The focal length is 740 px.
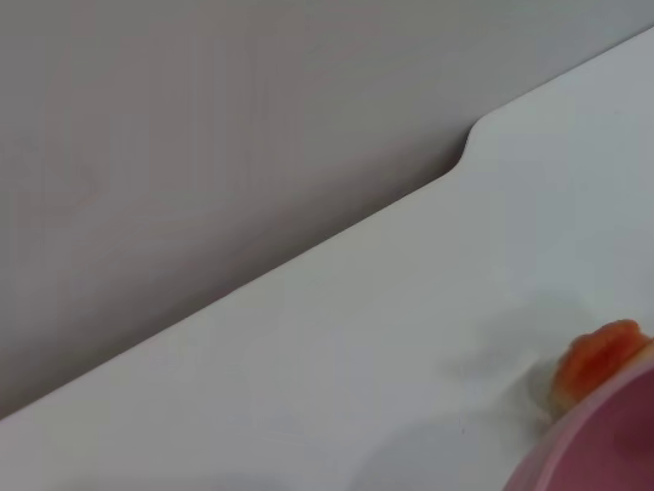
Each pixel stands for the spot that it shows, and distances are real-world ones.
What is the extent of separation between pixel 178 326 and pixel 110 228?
0.204ft

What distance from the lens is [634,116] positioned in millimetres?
490

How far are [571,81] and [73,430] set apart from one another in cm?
39.0

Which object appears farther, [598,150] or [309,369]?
[598,150]

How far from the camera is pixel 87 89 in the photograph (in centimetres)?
26.1

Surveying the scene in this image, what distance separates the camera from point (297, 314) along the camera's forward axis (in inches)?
14.12

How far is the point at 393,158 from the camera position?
43.8 cm

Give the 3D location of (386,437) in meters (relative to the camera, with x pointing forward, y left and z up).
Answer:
(0.316, -0.025, -0.082)

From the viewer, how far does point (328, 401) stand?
1.068ft

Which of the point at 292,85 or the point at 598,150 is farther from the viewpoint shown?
the point at 598,150

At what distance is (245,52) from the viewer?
301mm

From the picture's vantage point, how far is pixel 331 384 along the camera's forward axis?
332 mm

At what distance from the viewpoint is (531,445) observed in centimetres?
32.0

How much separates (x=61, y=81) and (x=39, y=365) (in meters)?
0.149

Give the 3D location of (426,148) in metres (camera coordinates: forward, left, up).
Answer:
(0.458, -0.061, 0.060)

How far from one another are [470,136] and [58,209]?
0.886ft

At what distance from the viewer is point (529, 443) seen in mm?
321

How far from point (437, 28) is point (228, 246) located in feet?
0.509

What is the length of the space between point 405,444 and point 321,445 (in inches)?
1.40

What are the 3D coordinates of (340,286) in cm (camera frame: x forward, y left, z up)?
(37.3, -0.7, -2.1)
